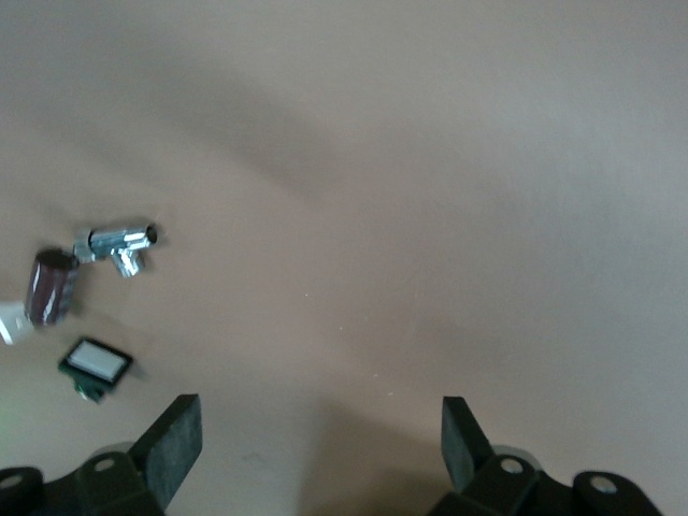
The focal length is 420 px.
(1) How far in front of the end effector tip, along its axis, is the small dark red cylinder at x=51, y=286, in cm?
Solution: 16cm
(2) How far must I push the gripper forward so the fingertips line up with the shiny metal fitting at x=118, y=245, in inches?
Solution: 6in
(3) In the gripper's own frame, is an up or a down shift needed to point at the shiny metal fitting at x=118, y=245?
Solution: up
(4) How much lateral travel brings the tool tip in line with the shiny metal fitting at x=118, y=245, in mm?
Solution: 161mm left
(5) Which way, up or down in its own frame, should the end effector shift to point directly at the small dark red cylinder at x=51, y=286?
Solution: up
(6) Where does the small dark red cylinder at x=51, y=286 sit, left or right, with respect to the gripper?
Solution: left
